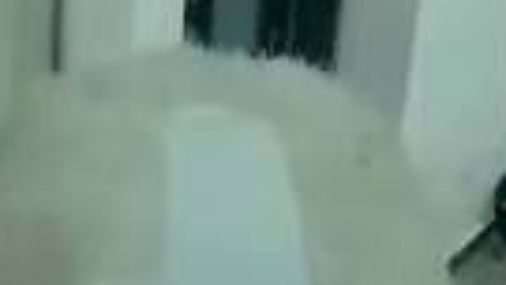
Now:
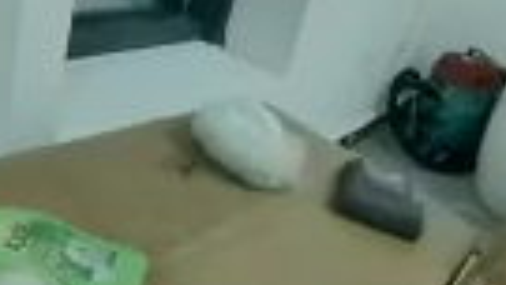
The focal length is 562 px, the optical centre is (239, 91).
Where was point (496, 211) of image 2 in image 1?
out of view
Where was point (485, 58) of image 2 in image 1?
out of view
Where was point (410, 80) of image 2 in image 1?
out of view
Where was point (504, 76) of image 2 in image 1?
out of view
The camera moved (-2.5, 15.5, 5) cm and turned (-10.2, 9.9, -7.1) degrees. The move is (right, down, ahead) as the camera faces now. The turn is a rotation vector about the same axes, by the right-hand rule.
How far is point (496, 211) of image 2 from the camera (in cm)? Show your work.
Match in image 1: out of view, so can't triangulate
Estimated depth ≈ 212.1 cm
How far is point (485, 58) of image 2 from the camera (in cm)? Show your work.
Match in image 1: out of view, so can't triangulate
Estimated depth ≈ 251.9 cm
